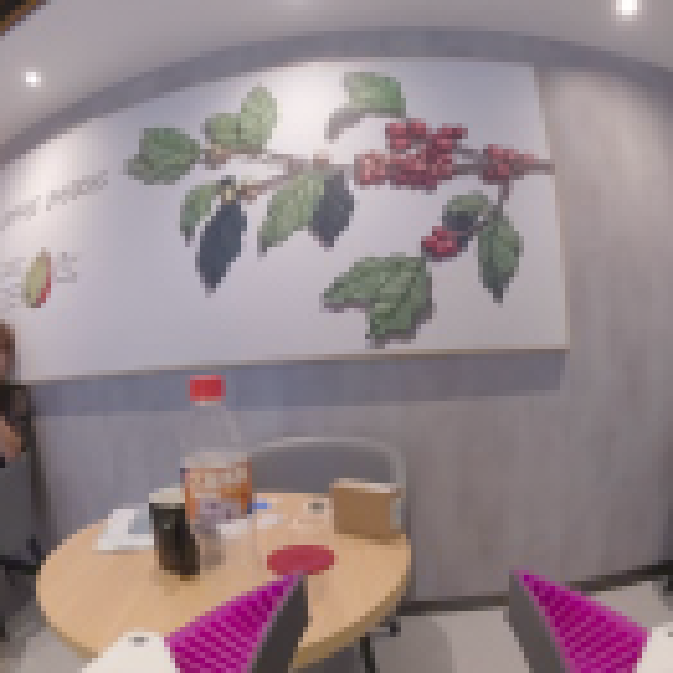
Input: Locate a red round coaster and estimate the distance from the camera (meters).
Output: (305, 562), 0.50 m
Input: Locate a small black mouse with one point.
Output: not in frame
Input: Where in the image can you see a chair?
Output: (341, 464)
Input: 0.25 m: is the round wooden table @ (141, 598) farther than that from the camera?
Output: yes
Input: Judge whether the spot at pixel (644, 259) lies more than 1.1 m away from the camera.
Output: yes
